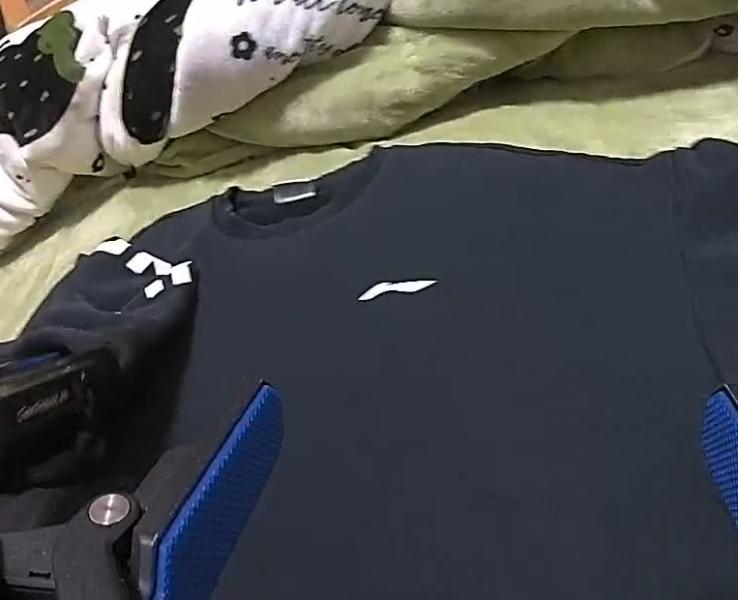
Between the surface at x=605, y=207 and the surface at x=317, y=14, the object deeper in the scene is the surface at x=317, y=14.
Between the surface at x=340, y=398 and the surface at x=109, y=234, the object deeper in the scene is the surface at x=109, y=234.
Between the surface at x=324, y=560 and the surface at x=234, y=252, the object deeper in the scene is the surface at x=234, y=252.
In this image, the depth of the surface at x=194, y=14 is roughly 519 mm.
